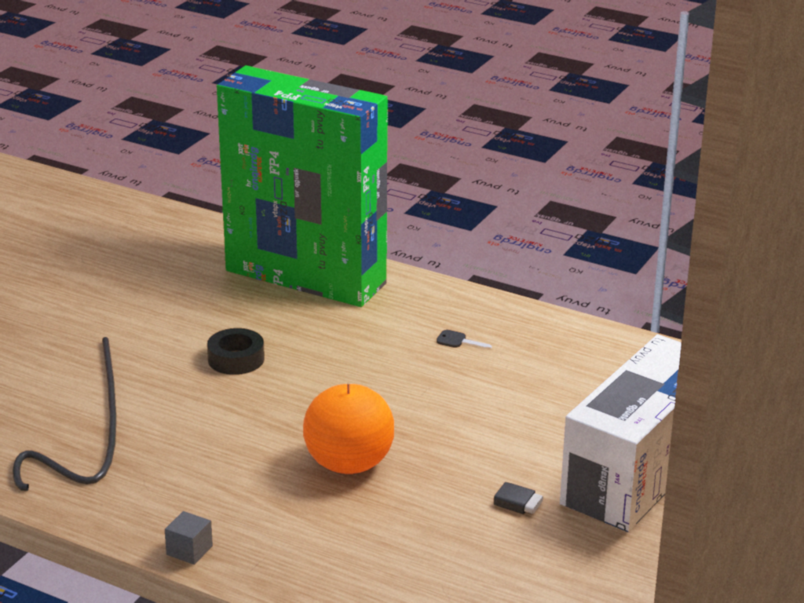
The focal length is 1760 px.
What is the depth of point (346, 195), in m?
1.71
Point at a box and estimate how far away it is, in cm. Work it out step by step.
Location: (623, 439)
Edges: (608, 524), (624, 364)
Span in the image = sqrt((624 - 608)**2 + (524 - 364)**2) = 161 px
Real span ~ 13.9 cm
Depth = focal length * real span / span in the image = 1760 * 13.9 / 161 = 152.0 cm
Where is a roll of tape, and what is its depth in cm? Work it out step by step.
Location: (235, 359)
Edges: (207, 351), (264, 351)
Span in the image = 264 - 207 = 57 px
Real span ~ 5.3 cm
Depth = focal length * real span / span in the image = 1760 * 5.3 / 57 = 163.6 cm
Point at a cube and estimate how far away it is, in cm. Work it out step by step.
Location: (188, 537)
Edges: (164, 529), (212, 545)
Span in the image = sqrt((212 - 164)**2 + (545 - 529)**2) = 51 px
Real span ~ 4.3 cm
Depth = focal length * real span / span in the image = 1760 * 4.3 / 51 = 148.4 cm
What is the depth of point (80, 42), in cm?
457.8
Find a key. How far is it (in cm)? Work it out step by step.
Location: (457, 340)
Edges: (438, 335), (491, 347)
Span in the image = sqrt((491 - 438)**2 + (347 - 335)**2) = 54 px
Real span ~ 5.4 cm
Depth = focal length * real span / span in the image = 1760 * 5.4 / 54 = 176.0 cm
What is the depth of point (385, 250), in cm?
178.3
